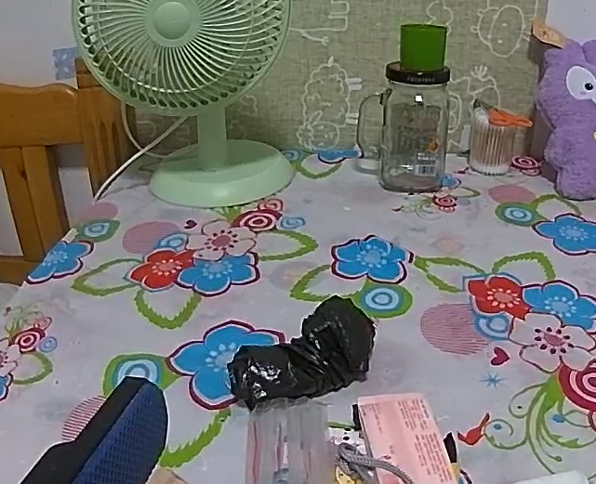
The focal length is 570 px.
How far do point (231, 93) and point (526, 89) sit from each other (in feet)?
1.331

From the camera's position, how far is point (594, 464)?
0.951ft

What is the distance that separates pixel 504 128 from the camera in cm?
65.0

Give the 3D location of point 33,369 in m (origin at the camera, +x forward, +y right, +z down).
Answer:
(0.392, -0.201, 0.095)

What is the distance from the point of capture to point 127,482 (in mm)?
97

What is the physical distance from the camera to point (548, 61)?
2.128ft

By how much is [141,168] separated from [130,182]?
1.73 inches

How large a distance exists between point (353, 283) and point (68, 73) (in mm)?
536

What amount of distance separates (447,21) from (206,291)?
463 mm

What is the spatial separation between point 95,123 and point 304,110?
0.944 feet

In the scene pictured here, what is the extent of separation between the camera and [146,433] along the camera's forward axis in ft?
0.348

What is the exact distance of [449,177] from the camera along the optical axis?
0.672 meters

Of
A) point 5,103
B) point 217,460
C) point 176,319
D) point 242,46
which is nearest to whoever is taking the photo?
point 217,460

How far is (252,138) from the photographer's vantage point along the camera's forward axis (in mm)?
781

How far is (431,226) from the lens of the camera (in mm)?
564

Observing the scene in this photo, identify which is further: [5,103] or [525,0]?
[5,103]

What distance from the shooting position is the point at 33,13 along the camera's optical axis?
710mm

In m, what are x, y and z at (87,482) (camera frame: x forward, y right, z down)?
(0.084, -0.036, 0.039)

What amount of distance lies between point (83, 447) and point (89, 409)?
0.297m

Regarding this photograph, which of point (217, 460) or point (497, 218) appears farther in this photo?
point (497, 218)

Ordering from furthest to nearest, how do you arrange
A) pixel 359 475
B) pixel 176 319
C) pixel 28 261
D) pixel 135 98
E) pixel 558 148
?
pixel 28 261 → pixel 558 148 → pixel 135 98 → pixel 176 319 → pixel 359 475

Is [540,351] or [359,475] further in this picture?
[540,351]

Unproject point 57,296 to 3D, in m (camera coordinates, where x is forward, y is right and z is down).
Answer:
(0.475, -0.215, 0.049)
